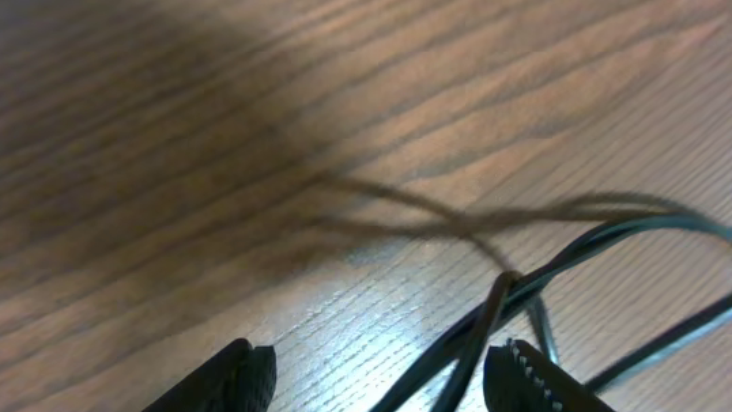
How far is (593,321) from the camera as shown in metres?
0.180

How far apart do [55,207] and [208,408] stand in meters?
0.116

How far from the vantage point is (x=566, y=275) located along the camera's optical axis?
179mm

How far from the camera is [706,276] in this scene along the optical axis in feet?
0.628

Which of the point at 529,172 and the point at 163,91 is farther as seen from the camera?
the point at 529,172

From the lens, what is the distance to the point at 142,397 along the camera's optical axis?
149mm

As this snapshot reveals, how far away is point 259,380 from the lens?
0.076m

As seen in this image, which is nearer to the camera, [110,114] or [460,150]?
[110,114]

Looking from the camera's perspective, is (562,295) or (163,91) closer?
(163,91)

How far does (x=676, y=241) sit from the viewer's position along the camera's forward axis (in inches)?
7.43

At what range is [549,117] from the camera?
17.9 centimetres

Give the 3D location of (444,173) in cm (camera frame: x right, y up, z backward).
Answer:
(3.0, 1.3, -17.0)

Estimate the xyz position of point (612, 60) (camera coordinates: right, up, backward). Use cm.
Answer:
(10.6, 6.2, -18.5)

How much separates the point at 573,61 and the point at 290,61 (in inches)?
4.58

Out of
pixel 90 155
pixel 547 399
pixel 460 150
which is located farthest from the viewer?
pixel 460 150

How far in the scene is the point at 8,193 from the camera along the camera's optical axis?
0.472 ft

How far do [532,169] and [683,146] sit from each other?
0.076 m

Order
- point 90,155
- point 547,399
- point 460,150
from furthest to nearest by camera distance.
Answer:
point 460,150 → point 90,155 → point 547,399

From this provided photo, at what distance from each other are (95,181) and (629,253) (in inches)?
8.16

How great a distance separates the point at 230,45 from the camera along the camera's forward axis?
15.7 cm

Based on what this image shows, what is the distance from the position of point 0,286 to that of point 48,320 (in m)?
0.018

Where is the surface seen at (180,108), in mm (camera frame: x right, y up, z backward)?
(-64, 34, -154)

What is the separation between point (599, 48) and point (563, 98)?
2.9 cm
